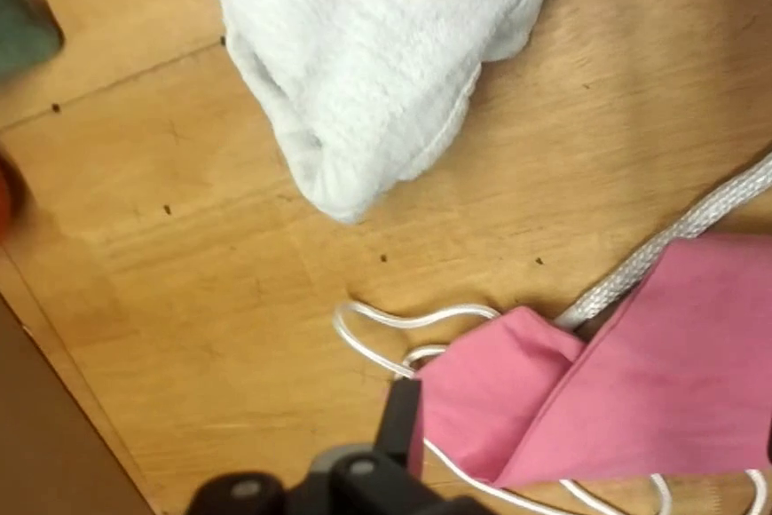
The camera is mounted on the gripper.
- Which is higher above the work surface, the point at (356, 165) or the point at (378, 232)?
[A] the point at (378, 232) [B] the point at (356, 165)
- [B] the point at (356, 165)
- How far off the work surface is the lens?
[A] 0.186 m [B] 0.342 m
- [B] 0.342 m
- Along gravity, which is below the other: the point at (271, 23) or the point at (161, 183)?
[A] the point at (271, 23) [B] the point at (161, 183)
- [B] the point at (161, 183)
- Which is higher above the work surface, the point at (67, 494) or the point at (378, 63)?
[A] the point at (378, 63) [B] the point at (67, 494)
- [A] the point at (378, 63)
